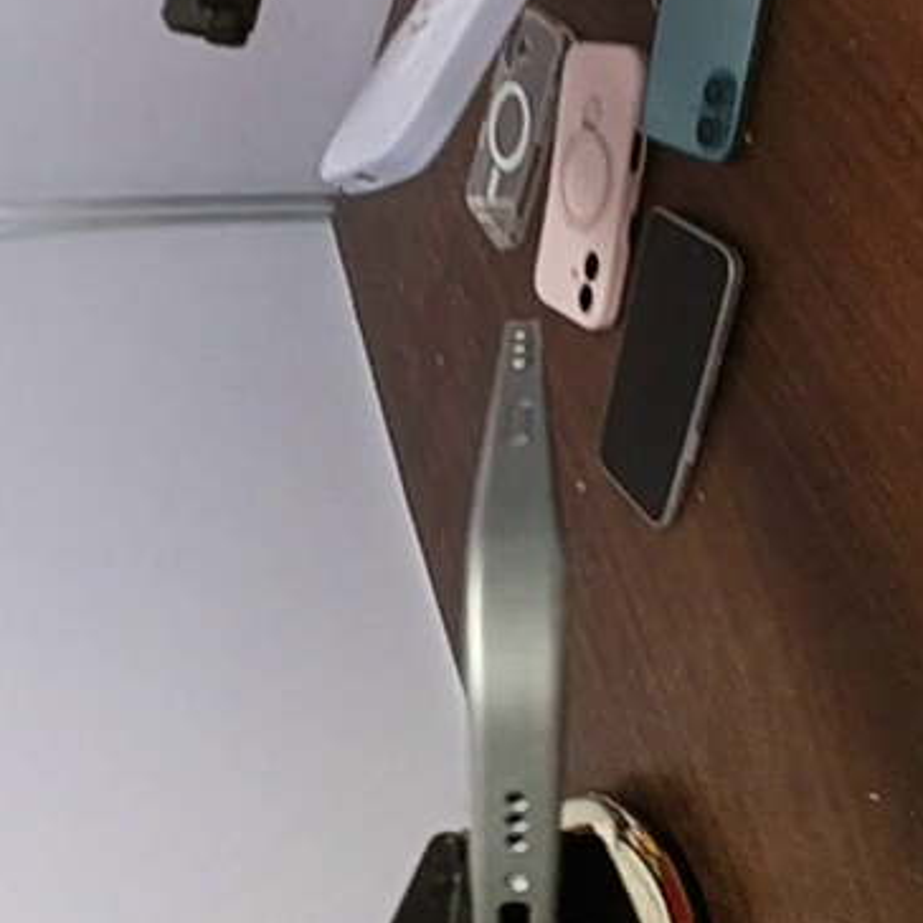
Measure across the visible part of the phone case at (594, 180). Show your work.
True span ≈ 15.0 cm
Endpoints: (575, 321), (613, 45)
Apparent span = √((613 − 575)² + (321 − 45)²) = 279 px
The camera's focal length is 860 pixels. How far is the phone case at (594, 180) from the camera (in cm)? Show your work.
Depth = focal length × true span ÷ apparent span = 860 × 15.0 ÷ 279 = 46.2 cm
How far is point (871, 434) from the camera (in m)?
0.301
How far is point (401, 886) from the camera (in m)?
0.627
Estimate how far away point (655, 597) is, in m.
0.441
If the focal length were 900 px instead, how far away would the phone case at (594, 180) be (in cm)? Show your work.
Depth = focal length × true span ÷ apparent span = 900 × 15.0 ÷ 279 = 48.4 cm
